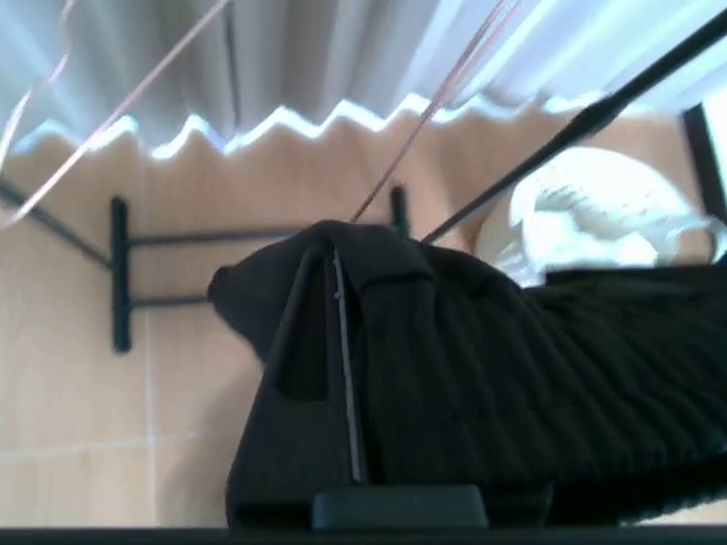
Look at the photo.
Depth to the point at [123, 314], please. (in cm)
118.4
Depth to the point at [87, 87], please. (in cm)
105.8
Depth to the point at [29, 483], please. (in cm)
106.9
